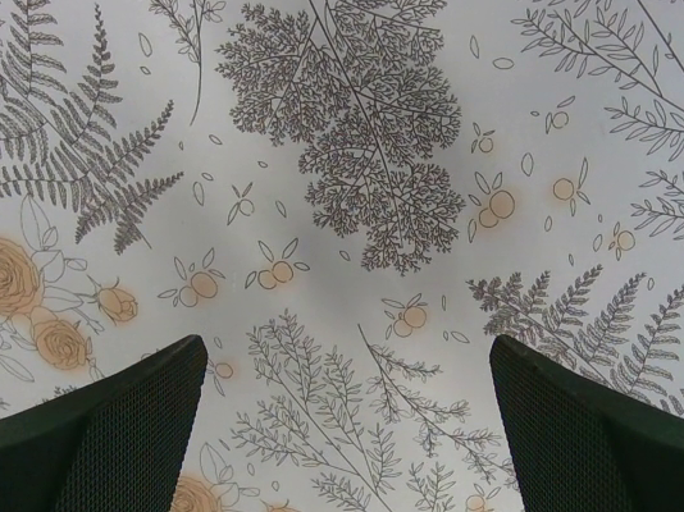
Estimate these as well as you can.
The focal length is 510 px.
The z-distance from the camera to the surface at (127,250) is 22.5 cm.
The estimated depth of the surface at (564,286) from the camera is 20.8 cm.
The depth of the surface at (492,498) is 24.1 cm.
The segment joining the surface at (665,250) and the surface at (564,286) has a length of 4.1 cm.
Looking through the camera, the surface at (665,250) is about 19.9 cm away.
